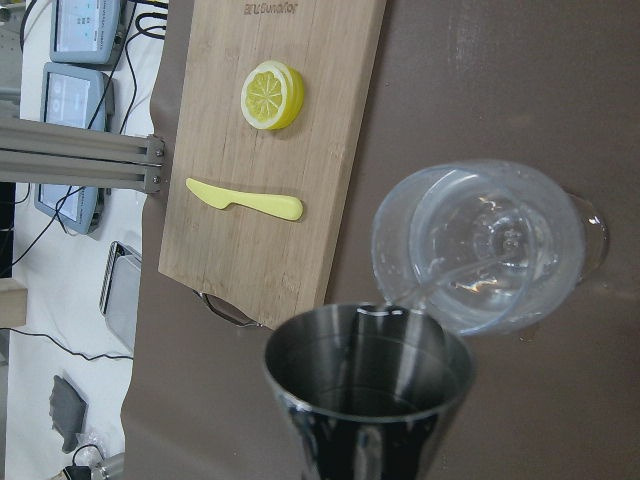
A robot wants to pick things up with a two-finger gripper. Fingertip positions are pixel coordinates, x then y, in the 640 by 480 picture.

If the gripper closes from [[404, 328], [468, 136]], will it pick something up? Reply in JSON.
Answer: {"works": true}

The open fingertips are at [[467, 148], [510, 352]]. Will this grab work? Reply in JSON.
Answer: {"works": true}

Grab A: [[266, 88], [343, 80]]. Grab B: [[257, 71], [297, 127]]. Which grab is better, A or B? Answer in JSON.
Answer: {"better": "B", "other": "finger_hits_object"}

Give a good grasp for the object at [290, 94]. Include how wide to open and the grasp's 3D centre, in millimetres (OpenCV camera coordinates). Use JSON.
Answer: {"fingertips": [[265, 141], [288, 53]], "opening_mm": 83, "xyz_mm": [-41, -137, 443]}

